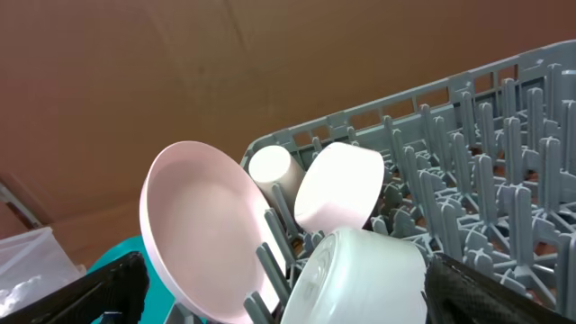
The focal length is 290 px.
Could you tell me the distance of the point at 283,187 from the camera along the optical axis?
0.363m

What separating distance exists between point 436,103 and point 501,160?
142 mm

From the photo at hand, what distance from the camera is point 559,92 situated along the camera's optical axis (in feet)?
1.228

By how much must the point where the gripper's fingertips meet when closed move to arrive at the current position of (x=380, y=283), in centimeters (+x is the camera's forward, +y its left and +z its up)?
(9.6, -6.2, -4.6)

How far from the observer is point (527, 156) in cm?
31.3

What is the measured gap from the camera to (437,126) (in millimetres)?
401

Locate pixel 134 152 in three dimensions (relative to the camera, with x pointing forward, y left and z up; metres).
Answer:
(0.705, 0.366, 0.020)

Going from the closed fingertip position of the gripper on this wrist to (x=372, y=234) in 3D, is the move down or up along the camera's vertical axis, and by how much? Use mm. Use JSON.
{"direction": "down", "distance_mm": 22}

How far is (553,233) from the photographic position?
245mm

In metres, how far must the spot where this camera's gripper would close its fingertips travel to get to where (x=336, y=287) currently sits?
0.109

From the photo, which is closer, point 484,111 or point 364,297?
point 364,297

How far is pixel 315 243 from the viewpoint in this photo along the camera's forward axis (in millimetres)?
298

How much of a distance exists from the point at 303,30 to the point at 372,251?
1.479 ft

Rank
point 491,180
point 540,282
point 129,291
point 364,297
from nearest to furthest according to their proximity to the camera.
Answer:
1. point 129,291
2. point 364,297
3. point 540,282
4. point 491,180

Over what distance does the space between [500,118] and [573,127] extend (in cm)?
12.0

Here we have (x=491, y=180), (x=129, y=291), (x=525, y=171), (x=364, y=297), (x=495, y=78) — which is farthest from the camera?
(x=495, y=78)

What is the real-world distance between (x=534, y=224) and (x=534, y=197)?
74mm

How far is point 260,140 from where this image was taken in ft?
1.645

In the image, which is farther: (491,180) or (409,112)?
(409,112)

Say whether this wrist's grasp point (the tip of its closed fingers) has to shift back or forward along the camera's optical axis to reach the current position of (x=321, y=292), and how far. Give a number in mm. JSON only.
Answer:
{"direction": "forward", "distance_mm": 95}

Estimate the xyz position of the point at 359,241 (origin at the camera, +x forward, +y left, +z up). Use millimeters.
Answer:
(209, -53, -58)

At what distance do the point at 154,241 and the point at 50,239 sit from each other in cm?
38.2

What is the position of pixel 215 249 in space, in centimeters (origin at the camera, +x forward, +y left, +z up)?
(29.7, 7.1, -9.1)

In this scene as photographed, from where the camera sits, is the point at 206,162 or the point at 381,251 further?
the point at 206,162

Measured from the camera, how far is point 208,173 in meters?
0.325

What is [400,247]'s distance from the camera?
21.5cm

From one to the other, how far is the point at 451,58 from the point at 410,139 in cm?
19.6
